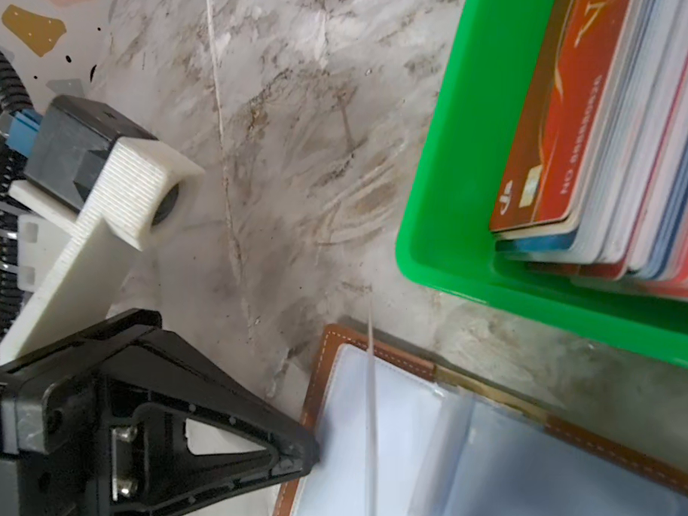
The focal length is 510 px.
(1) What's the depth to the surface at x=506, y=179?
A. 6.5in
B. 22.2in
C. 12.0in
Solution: A
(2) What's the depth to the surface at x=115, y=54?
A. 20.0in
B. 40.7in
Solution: A
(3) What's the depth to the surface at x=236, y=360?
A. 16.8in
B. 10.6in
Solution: B
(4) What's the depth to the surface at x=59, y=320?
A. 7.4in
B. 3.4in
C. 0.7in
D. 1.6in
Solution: A
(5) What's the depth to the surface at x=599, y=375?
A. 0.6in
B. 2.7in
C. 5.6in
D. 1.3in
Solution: C
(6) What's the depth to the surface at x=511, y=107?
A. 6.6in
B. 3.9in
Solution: A
